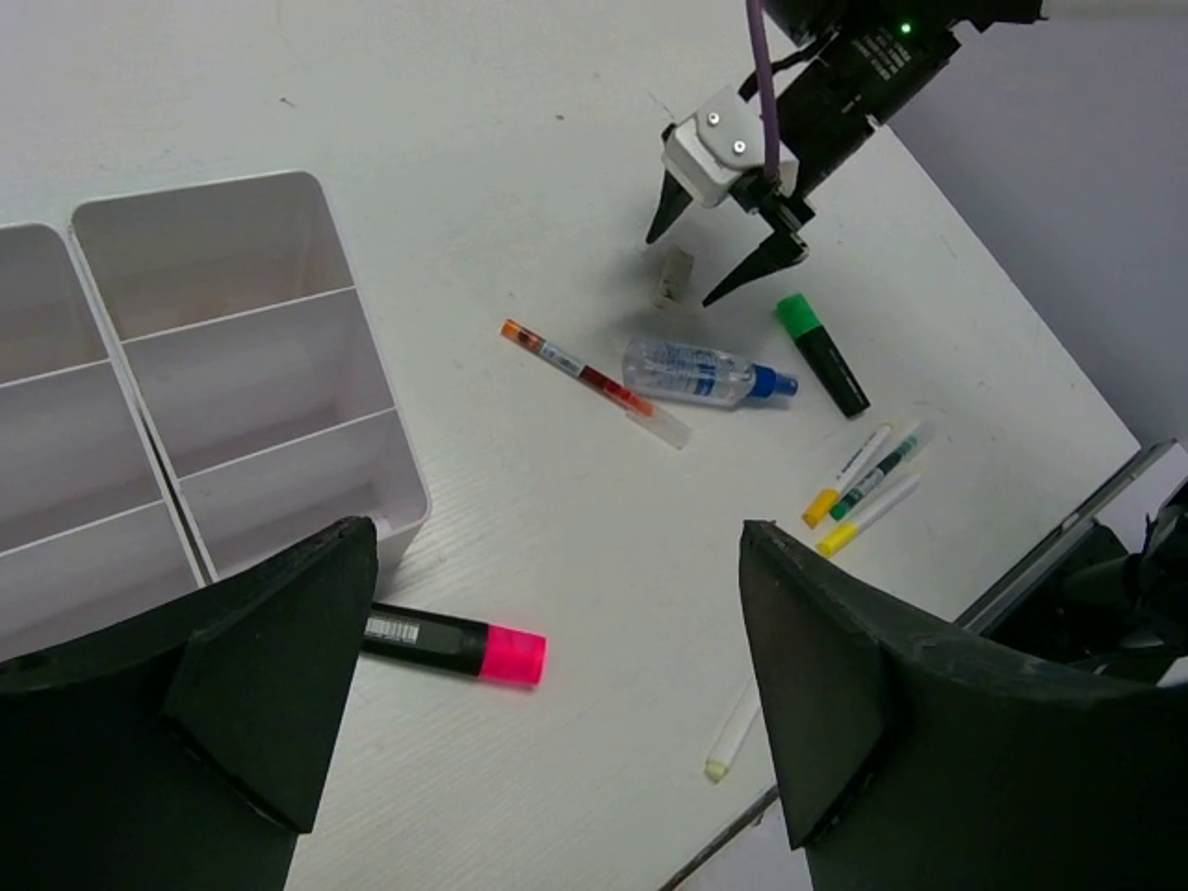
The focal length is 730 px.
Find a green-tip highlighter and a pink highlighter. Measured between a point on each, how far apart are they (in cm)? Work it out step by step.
Green-tip highlighter: at (793, 310), depth ≈ 56.5 cm
Pink highlighter: at (468, 648), depth ≈ 36.6 cm
Gap in the image plane ≈ 30.4 cm
Depth gap = 56.5 - 36.6 = 19.9 cm
Straight-line distance = √(gap in the image plane² + depth gap²) = √(30.4² + 19.9²) = 36.3 cm
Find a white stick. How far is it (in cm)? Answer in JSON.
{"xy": [719, 761], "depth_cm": 40.1}
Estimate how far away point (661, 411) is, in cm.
48.8
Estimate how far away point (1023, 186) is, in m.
0.726
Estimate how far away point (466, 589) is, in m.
0.395
